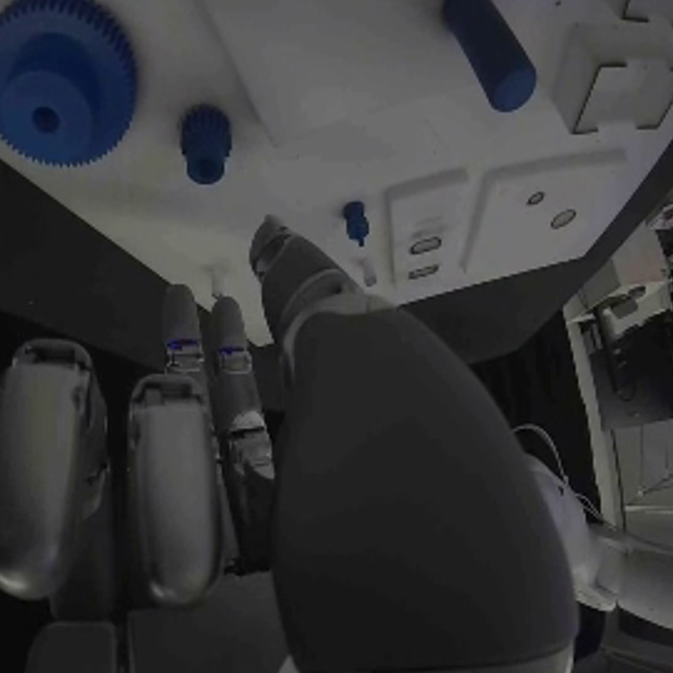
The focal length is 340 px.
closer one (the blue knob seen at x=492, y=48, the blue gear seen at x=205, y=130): the blue knob
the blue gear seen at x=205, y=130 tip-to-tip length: 27 mm
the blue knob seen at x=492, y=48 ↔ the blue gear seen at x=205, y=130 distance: 106 mm
